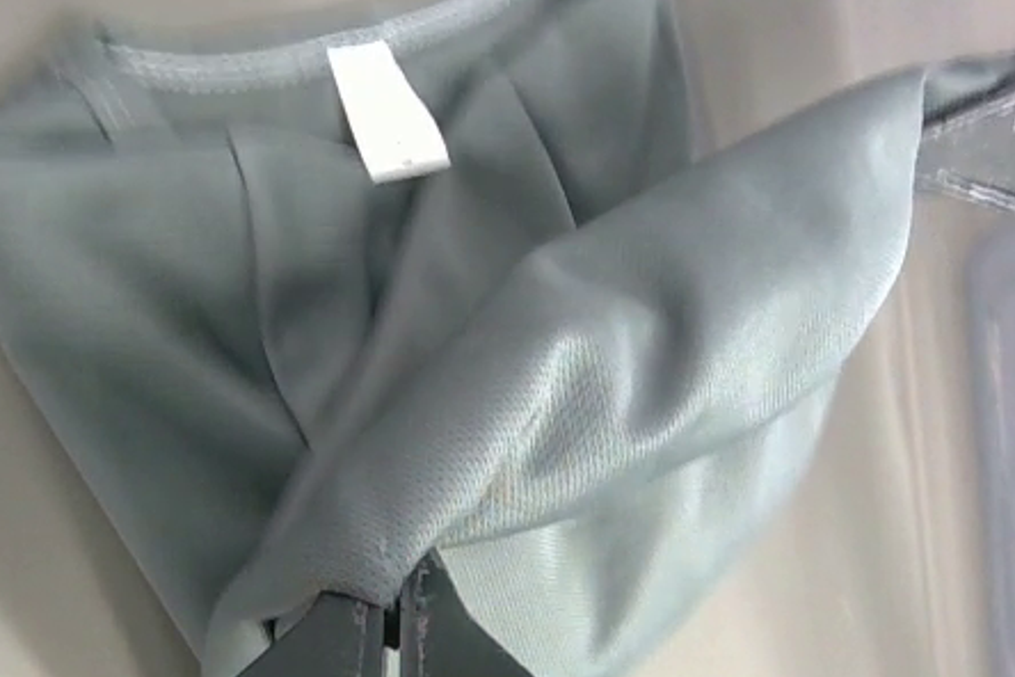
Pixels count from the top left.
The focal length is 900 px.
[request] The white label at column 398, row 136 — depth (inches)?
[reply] 9.1
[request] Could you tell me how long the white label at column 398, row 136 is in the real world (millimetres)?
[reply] 35
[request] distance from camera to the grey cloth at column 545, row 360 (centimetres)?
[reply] 14.3
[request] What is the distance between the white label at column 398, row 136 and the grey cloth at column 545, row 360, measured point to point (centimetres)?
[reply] 11.2
